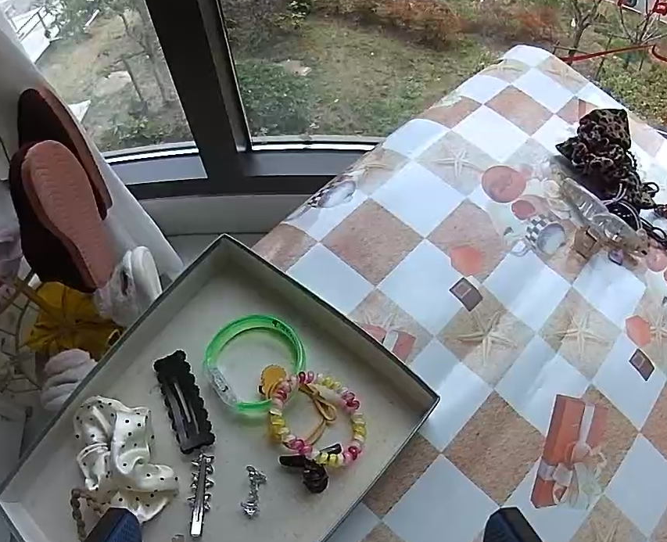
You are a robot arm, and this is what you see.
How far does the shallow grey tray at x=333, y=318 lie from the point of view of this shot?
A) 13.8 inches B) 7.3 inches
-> A)
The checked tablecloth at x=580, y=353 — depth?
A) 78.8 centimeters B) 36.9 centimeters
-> B)
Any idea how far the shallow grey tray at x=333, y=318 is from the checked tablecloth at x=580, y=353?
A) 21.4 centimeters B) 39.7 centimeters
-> A)
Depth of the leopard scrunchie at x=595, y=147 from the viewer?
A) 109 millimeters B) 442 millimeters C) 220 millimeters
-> B)
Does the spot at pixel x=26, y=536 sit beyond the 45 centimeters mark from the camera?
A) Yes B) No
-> B)
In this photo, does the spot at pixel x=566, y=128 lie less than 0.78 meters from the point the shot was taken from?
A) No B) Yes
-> B)
